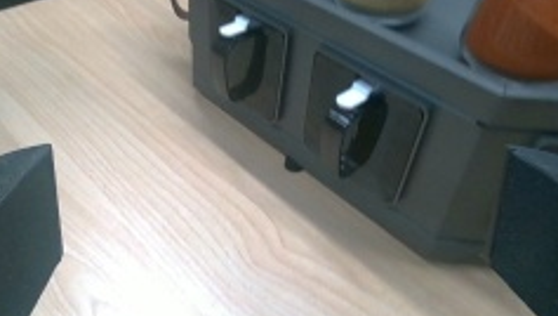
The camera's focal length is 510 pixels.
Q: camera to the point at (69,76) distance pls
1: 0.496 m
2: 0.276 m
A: 1
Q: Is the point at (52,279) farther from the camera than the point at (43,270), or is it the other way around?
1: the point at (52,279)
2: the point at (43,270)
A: 1
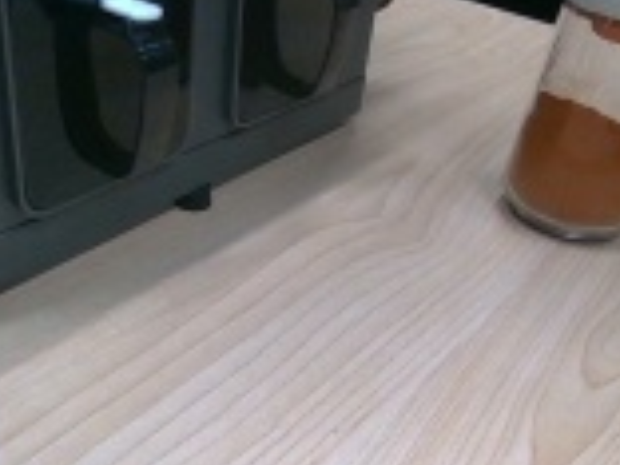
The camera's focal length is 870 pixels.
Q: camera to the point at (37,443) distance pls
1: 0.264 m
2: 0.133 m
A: 1
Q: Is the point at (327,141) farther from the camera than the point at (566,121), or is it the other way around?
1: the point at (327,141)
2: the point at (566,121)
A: 1
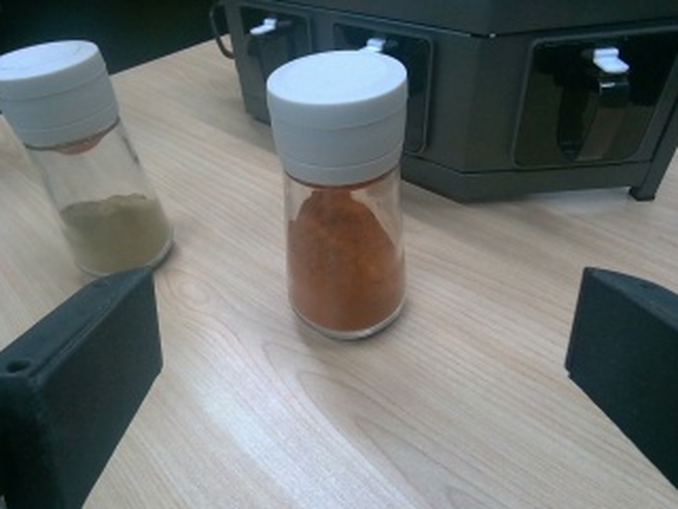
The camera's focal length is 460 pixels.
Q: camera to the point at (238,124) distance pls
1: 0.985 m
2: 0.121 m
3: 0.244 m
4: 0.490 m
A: 4
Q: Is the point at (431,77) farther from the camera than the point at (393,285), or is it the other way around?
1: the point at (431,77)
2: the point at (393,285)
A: 1
